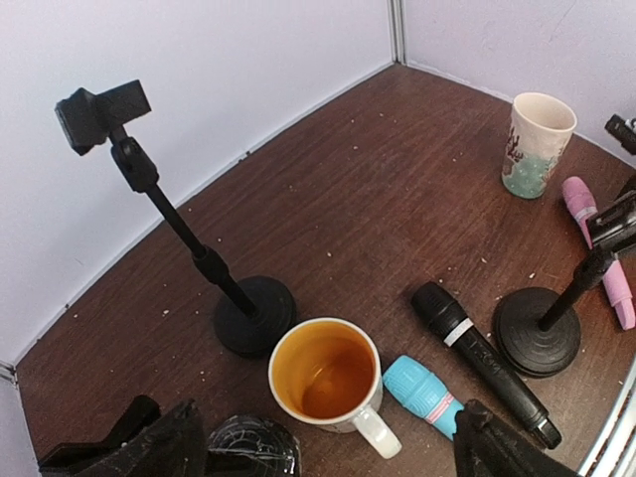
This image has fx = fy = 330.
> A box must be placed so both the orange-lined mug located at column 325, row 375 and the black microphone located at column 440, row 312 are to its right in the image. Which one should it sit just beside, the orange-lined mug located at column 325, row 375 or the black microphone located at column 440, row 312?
The orange-lined mug
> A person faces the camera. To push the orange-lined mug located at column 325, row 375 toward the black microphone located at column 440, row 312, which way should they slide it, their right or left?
Left
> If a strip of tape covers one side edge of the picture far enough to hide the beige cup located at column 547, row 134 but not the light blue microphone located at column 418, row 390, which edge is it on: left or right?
Right
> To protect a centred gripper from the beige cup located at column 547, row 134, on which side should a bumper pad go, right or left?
Right
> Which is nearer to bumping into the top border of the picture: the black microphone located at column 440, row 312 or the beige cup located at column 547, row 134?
The beige cup
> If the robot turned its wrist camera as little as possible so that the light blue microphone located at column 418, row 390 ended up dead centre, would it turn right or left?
Right
